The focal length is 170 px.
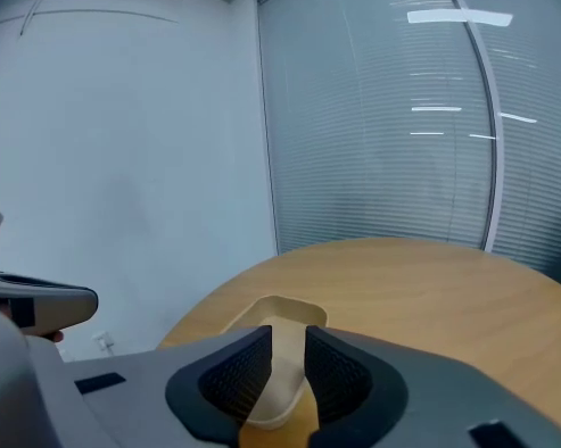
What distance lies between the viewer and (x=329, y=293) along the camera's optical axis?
12.65 inches

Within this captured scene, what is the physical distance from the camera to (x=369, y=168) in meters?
0.637

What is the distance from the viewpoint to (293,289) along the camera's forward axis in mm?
352

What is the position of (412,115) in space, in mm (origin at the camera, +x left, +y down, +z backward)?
(-476, -415, -481)

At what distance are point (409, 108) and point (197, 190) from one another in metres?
1.008

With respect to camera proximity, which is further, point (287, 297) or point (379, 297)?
point (379, 297)

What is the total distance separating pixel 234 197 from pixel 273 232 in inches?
12.55

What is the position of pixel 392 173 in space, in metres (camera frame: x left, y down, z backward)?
(-0.430, -0.206, -0.585)

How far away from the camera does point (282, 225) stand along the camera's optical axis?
98.9 cm

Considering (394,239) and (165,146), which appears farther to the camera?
(165,146)

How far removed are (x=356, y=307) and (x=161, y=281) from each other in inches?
34.28

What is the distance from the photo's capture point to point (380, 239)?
56.9 centimetres

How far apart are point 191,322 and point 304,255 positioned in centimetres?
35.6

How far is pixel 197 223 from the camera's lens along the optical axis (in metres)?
0.870

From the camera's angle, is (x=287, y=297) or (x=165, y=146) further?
(x=165, y=146)

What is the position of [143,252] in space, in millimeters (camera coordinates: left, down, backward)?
(627, 120, -672)

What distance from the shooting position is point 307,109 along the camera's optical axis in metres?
0.725

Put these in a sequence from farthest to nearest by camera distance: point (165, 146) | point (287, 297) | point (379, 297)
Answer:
point (165, 146) → point (379, 297) → point (287, 297)

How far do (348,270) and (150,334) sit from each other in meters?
0.998

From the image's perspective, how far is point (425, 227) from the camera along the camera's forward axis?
1.793ft

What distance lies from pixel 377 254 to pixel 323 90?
2.366 feet

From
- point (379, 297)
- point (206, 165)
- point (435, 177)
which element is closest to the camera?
point (379, 297)

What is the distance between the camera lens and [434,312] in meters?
0.214
